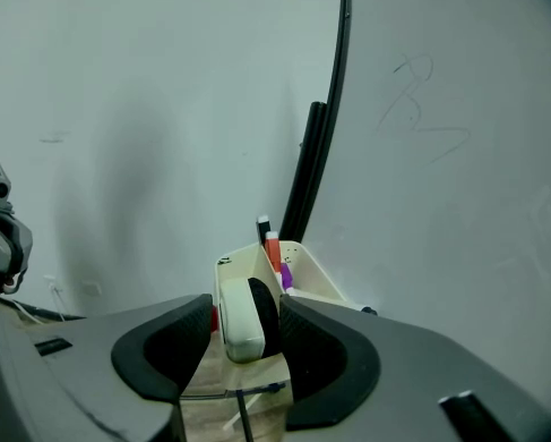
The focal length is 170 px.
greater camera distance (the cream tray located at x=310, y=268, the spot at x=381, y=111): the cream tray located at x=310, y=268
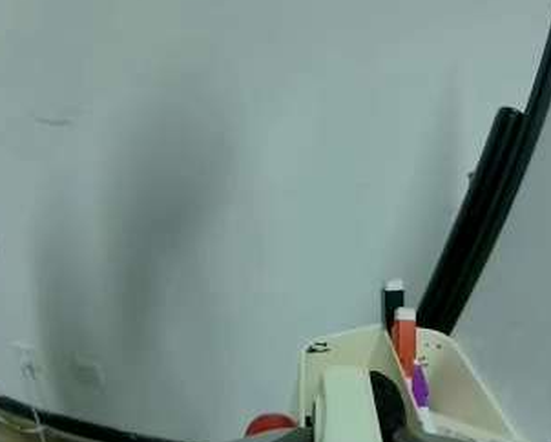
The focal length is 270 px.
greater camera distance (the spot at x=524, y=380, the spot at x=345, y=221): the spot at x=345, y=221
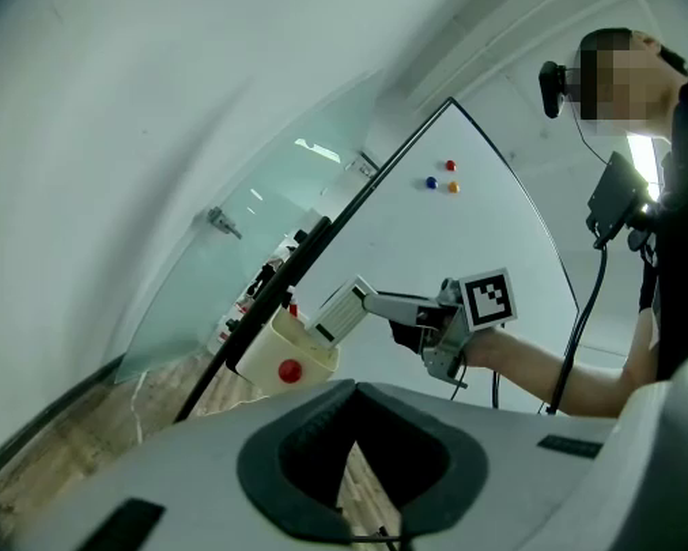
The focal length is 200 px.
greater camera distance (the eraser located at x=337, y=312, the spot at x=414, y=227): the spot at x=414, y=227
